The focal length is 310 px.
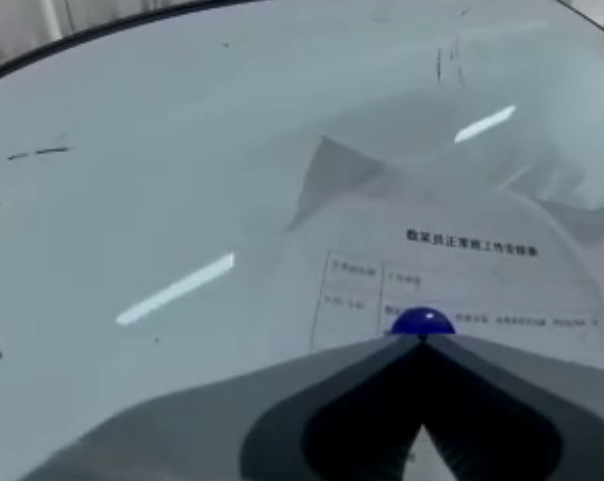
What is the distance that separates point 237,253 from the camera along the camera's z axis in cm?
14.9

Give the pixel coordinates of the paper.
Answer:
(465, 262)

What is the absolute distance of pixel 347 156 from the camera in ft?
0.551

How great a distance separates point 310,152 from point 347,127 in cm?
3.2

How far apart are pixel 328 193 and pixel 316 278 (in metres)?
0.046

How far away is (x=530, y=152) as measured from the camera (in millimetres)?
177

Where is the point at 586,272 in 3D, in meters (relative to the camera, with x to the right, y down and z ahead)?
(0.159, 0.028, 0.134)

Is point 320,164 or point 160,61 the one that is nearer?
point 320,164

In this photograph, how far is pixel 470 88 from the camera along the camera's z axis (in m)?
0.211

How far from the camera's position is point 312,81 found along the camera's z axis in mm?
206

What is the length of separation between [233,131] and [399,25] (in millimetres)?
212

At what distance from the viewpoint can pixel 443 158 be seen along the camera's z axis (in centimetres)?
17.4

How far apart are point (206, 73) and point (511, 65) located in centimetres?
28.7

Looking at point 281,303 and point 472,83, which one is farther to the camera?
point 472,83

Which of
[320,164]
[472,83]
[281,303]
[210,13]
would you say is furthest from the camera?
[210,13]

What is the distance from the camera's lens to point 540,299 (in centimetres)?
13.0

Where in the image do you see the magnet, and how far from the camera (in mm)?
(418,324), 135 mm

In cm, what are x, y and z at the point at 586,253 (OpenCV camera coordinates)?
(16.6, 1.7, 13.9)

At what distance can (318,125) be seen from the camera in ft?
0.610
